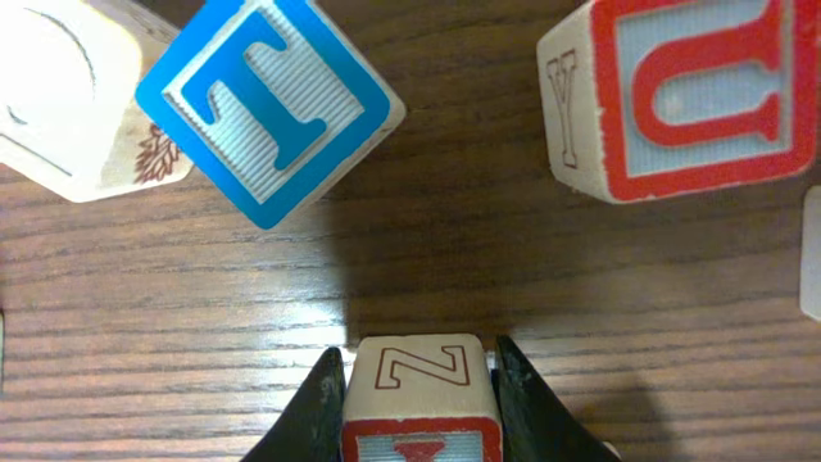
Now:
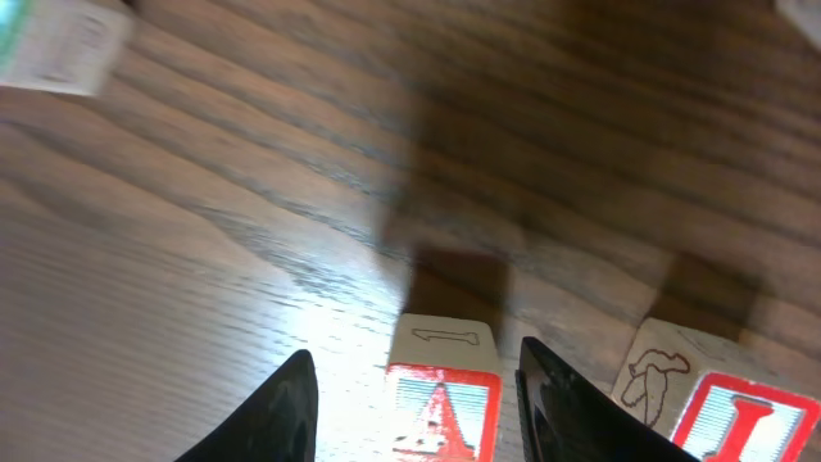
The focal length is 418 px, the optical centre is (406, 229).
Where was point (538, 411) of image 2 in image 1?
on the gripper
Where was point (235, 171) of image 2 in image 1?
out of view
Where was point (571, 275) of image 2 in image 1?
out of view
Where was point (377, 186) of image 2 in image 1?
out of view
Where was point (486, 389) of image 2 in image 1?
moved
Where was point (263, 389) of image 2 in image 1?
on the gripper
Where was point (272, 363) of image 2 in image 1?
out of view
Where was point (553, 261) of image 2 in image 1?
out of view
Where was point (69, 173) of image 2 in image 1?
out of view
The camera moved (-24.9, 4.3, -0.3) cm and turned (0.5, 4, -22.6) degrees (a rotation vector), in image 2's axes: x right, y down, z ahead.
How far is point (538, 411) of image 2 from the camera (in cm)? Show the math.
In image 1: it moves with the camera, so can't triangulate
Estimated depth ~ 8.1 cm
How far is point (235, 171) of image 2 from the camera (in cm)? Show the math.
In image 1: out of view, so can't triangulate
Estimated depth ~ 12.8 cm
